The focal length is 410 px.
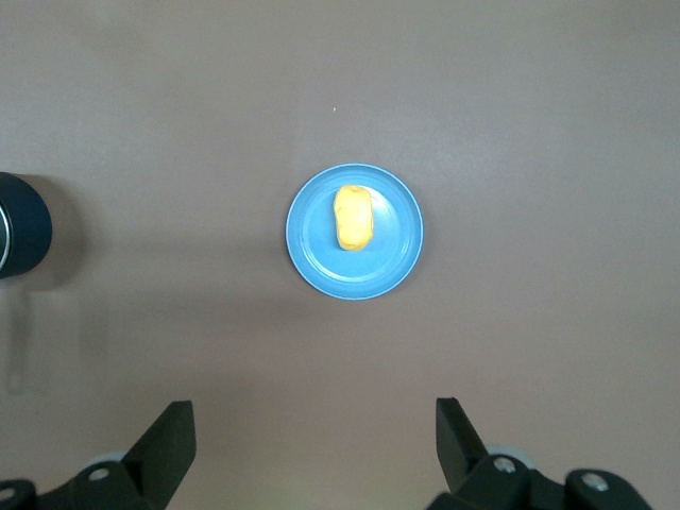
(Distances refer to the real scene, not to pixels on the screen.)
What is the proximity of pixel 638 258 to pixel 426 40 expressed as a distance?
44.5 centimetres

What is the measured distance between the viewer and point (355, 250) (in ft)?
1.890

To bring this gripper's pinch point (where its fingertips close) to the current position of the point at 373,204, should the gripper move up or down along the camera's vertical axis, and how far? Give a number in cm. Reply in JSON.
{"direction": "up", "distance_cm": 13.5}

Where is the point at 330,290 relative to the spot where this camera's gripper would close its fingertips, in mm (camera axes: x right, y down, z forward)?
(-6, -10, 444)

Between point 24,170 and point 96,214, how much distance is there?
4.79 inches

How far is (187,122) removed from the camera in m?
0.593

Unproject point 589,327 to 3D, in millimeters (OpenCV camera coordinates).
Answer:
(377, 109, 623)

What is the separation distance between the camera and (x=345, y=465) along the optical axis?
2.179 feet

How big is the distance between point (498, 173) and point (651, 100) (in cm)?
23.3

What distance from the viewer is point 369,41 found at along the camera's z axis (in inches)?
22.50

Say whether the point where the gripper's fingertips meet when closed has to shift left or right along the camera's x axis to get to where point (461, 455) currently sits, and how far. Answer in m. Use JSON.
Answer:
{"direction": "right", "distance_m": 0.044}

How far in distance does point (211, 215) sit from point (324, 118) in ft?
0.716

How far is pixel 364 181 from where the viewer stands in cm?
59.0

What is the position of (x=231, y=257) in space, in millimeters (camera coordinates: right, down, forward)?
(-168, 1, 620)

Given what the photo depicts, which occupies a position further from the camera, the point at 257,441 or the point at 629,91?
the point at 257,441

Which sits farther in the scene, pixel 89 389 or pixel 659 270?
pixel 89 389

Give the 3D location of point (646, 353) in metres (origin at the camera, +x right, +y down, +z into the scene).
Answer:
(0.468, 0.149, 0.627)

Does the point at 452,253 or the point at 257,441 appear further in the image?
the point at 257,441

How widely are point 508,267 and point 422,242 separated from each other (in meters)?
0.136

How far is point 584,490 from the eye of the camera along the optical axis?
0.302 feet

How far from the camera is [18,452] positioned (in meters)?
0.672

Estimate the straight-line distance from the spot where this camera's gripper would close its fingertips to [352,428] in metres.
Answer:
0.537

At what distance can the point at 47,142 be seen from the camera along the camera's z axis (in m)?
0.602

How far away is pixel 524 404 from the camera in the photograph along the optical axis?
0.642 meters

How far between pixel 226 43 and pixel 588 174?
550 millimetres
